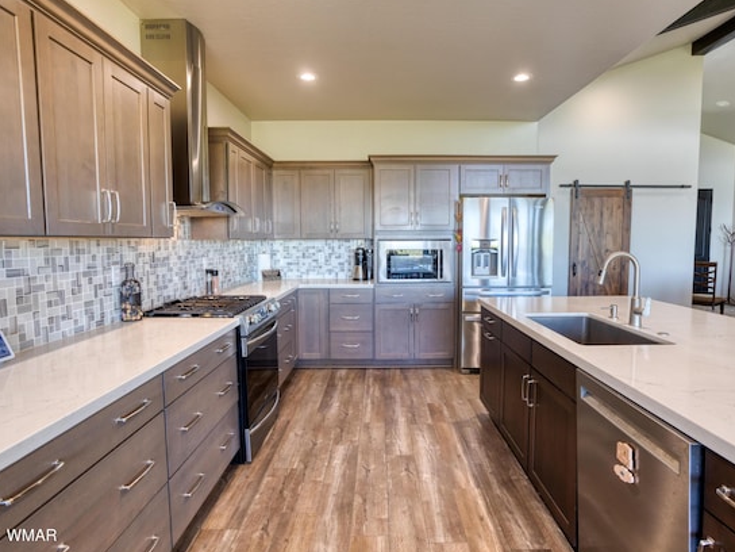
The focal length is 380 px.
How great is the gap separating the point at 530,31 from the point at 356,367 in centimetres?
333

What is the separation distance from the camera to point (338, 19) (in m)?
2.36

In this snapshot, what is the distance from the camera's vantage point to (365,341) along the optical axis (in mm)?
4094

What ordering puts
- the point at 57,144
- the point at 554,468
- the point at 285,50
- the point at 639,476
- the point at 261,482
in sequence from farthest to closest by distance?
the point at 285,50, the point at 261,482, the point at 554,468, the point at 57,144, the point at 639,476

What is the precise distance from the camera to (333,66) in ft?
9.96

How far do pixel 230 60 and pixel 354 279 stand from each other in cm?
248

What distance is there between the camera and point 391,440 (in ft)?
8.70

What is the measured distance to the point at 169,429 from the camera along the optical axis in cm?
154

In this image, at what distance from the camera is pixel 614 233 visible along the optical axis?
511cm

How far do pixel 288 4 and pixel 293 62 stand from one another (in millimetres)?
769

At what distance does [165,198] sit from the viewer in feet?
6.95

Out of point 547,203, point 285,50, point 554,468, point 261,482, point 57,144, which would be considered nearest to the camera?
point 57,144

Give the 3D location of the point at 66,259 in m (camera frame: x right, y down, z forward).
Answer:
(-1.41, -0.08, 1.84)

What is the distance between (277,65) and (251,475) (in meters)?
2.92

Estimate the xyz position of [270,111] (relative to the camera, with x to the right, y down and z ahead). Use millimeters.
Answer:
(-1034, -1773, 4138)

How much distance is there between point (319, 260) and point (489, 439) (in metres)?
2.81

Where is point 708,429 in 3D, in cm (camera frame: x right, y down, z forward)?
(82, 37, 88)

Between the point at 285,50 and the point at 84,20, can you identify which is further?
the point at 285,50

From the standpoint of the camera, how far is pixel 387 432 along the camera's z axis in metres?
2.76

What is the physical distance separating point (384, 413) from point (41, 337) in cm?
223

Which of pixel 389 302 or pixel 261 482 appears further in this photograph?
pixel 389 302

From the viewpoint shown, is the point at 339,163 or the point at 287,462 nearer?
the point at 287,462

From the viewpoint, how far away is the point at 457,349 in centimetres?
405
